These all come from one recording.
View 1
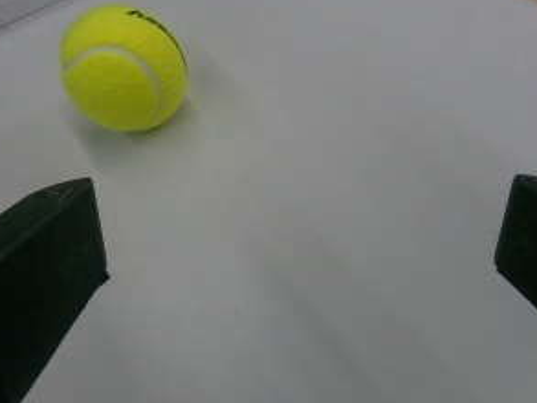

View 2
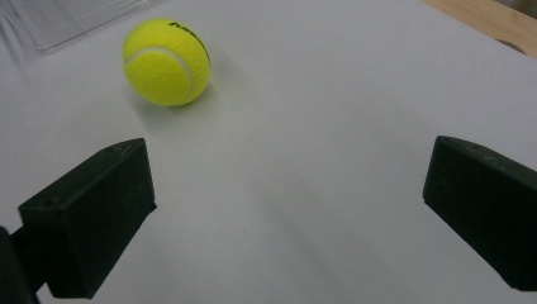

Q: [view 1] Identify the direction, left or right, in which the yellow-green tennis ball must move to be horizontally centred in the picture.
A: Right.
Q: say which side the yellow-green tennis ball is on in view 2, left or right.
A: Left.
